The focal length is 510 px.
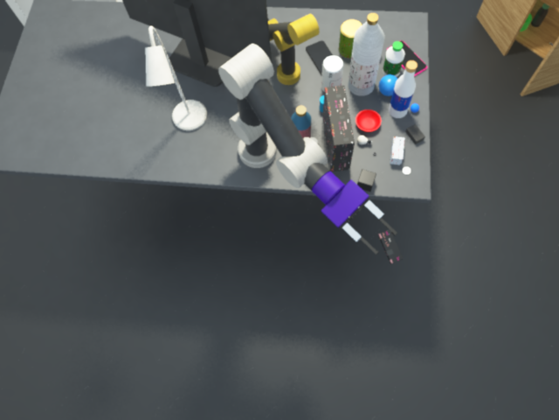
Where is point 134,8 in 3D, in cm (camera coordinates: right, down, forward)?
(-48.2, -67.1, 167.7)

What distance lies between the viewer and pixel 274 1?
8.850 feet

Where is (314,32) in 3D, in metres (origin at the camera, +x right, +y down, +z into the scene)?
(0.097, -0.484, 1.385)

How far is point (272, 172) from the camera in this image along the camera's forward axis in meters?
1.59

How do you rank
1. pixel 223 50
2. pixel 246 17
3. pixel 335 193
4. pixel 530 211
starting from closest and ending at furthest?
pixel 335 193, pixel 246 17, pixel 223 50, pixel 530 211

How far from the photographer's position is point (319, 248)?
2171mm

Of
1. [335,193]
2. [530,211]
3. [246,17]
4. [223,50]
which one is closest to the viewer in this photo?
[335,193]

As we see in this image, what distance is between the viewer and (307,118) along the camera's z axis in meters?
1.51

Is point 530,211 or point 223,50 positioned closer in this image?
point 223,50

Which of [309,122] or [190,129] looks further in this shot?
[190,129]

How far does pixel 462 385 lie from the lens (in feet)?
6.37

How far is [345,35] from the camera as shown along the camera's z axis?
1644 millimetres

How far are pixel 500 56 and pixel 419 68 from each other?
3.435 ft

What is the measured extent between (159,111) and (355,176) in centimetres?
69.1

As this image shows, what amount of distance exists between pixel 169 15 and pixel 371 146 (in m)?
0.77

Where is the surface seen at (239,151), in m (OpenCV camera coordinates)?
(-0.125, -0.182, 1.584)

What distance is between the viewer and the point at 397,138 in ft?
5.15

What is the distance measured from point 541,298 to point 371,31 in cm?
132.7

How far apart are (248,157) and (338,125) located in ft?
1.00

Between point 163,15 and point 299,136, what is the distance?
71.1cm

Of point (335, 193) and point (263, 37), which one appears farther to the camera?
point (263, 37)

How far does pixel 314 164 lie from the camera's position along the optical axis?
1.28m

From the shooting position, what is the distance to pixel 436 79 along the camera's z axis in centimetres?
246.6
